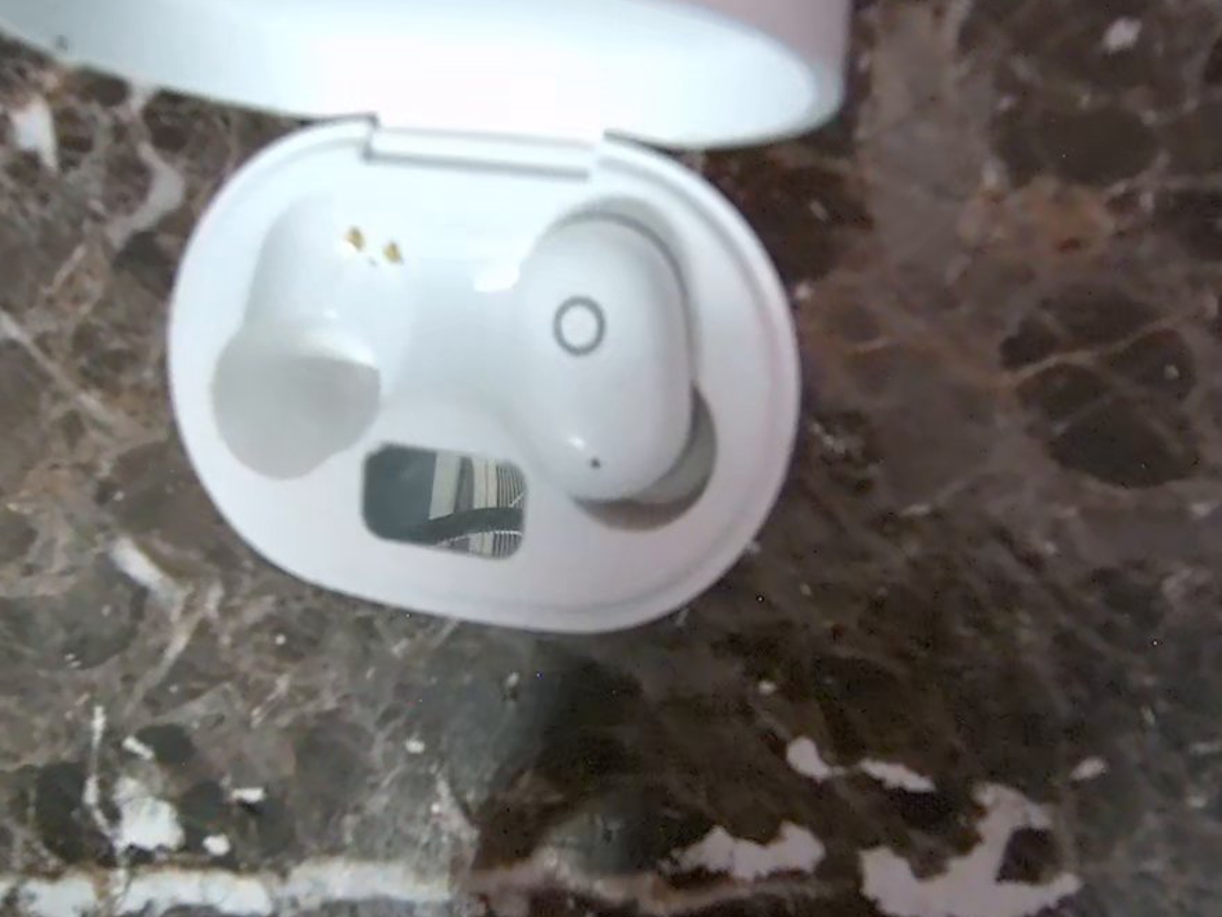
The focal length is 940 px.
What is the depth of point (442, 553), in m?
0.086
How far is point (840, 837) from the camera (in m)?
0.100
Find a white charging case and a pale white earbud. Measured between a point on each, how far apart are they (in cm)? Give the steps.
White charging case: at (475, 52), depth ≈ 7.7 cm
Pale white earbud: at (604, 335), depth ≈ 7.3 cm
Gap across the image ≈ 2.5 cm
Depth gap = 7.7 − 7.3 = 0.4 cm
Straight-line distance = √(gap across the image² + depth gap²) = √(2.5² + 0.4²) = 2.5 cm
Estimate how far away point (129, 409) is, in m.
0.112
